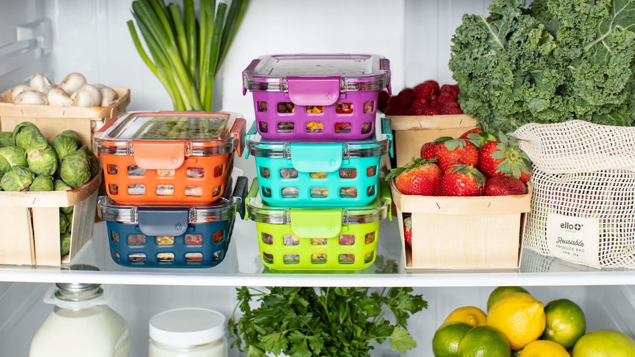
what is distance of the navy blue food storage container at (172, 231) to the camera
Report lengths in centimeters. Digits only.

116.4

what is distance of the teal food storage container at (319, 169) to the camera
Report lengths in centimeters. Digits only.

114.2

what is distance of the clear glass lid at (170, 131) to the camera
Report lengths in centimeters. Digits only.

120.8

